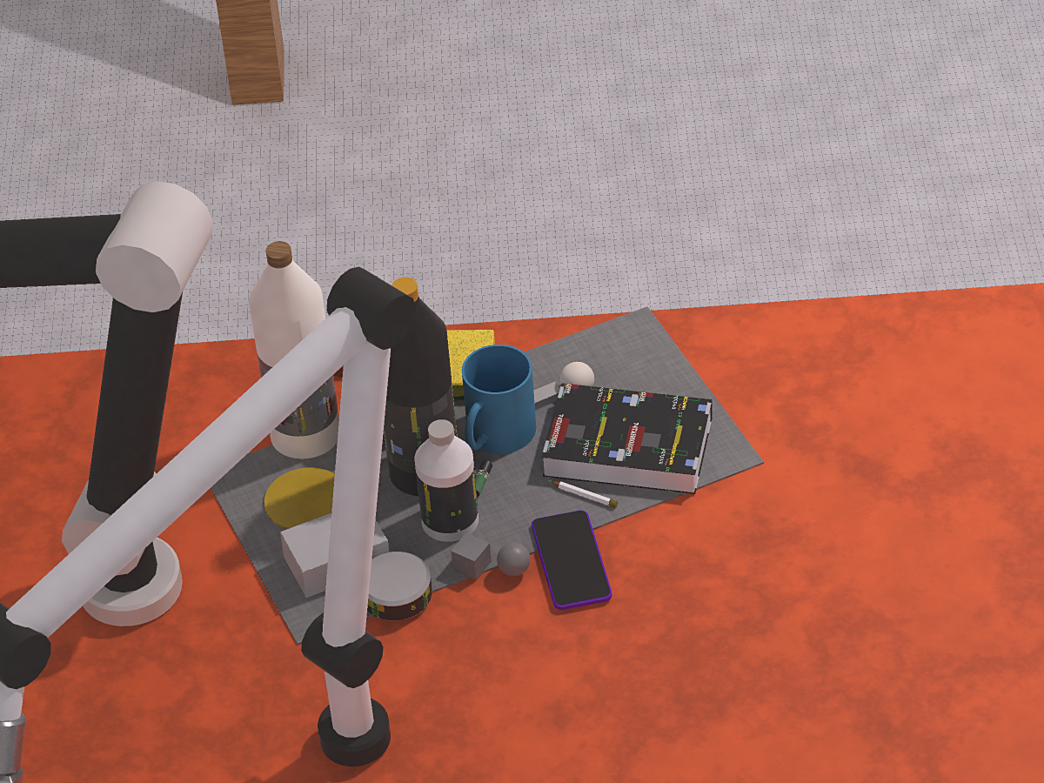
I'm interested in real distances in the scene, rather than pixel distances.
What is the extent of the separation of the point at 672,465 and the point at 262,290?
1.762ft

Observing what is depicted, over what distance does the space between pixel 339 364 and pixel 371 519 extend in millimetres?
230

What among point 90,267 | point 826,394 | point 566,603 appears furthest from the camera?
point 826,394

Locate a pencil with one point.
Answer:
(585, 493)

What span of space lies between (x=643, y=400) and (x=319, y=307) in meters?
0.43

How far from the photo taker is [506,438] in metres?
3.68

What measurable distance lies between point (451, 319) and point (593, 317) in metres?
1.19

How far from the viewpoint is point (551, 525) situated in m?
3.60

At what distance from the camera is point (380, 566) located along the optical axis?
11.584ft

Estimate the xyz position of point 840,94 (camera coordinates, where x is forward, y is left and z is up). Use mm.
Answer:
(5394, -574, 535)

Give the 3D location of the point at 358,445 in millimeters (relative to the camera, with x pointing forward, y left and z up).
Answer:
(3093, 169, -56)

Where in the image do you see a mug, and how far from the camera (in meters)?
(498, 399), 3.631 meters

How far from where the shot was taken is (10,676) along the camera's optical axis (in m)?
2.90

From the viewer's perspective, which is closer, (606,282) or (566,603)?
(566,603)

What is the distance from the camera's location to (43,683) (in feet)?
11.42

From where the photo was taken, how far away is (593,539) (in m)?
3.58

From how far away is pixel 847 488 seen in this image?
3632 mm

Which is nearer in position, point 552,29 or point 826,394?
point 826,394

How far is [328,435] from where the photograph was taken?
370.1 cm
